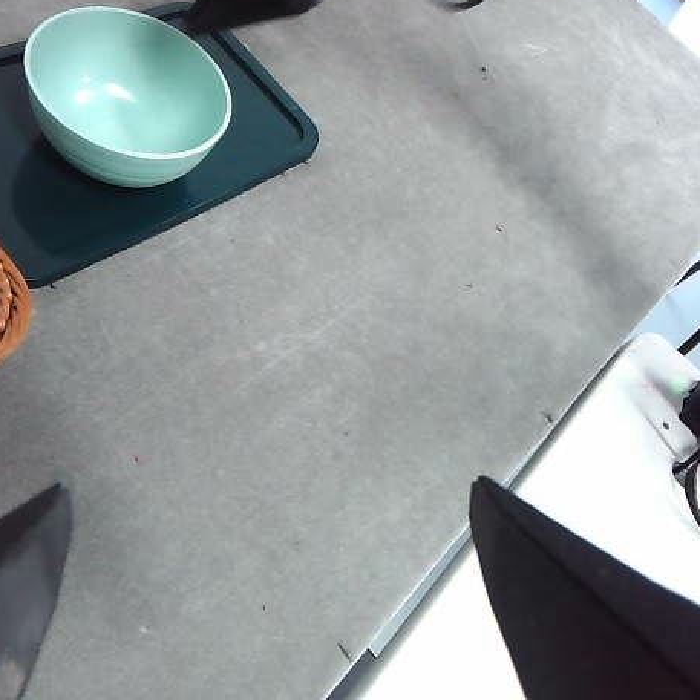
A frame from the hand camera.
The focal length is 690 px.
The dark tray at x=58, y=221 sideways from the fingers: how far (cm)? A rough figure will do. Left: 13 cm.
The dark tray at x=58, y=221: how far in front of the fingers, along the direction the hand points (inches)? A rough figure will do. 12 in.
